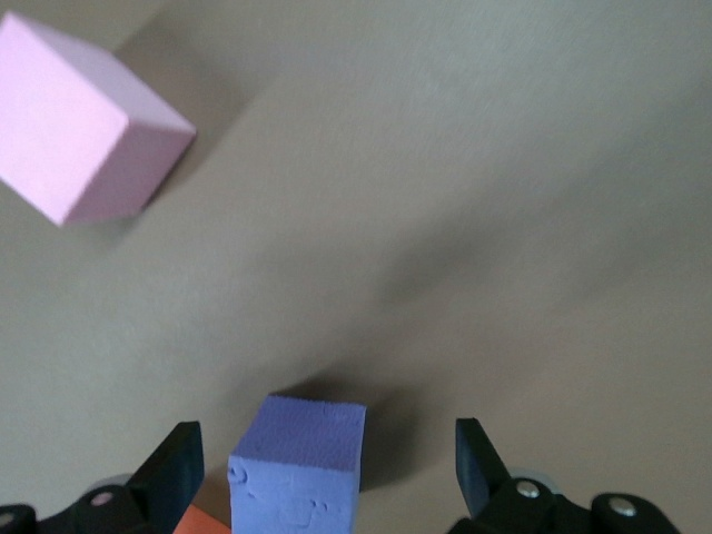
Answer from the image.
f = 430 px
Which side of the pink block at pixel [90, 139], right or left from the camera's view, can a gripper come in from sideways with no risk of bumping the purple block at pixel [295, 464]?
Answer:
Left
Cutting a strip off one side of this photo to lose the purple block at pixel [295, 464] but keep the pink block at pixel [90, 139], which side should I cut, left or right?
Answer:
Right
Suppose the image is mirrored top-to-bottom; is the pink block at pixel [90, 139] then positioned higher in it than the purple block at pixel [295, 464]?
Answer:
No
